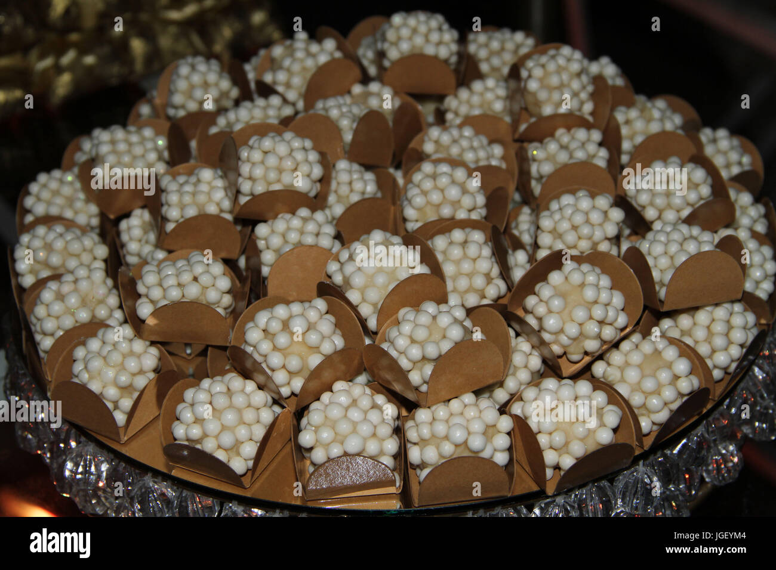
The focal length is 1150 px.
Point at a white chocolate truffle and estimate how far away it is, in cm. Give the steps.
Pixel: (567, 420)
Opposite edges: (514, 402), (613, 436)
Size in pixels = √((613 - 514)² + (436 - 402)²) = 105 px
Physical size ≈ 3.1 cm
Distance from the camera = focal length · physical size / size in pixels = 1150 · 3.1 / 105 = 34.0 cm
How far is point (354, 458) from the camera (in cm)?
32.4
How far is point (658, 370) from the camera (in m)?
0.352
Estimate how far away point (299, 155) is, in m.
0.389
